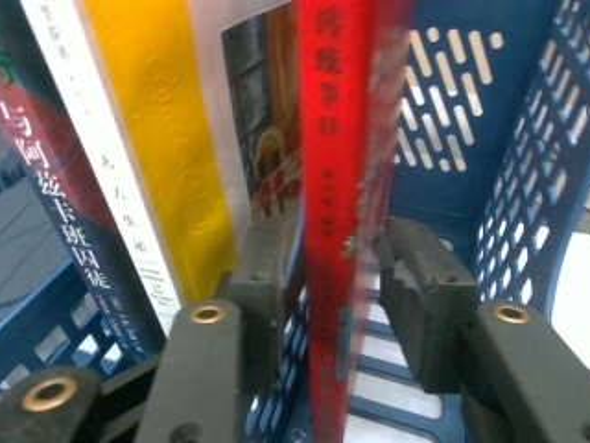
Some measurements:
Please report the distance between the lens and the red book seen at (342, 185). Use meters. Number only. 0.068
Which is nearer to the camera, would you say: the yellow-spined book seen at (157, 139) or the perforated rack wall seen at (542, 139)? yellow-spined book
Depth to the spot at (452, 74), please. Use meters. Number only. 0.227
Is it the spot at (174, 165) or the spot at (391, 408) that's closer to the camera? spot at (174, 165)
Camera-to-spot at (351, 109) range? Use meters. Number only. 0.064
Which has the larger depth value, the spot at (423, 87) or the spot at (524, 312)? spot at (423, 87)
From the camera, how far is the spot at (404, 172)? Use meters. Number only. 0.275
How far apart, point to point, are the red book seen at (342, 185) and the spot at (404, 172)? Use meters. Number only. 0.219
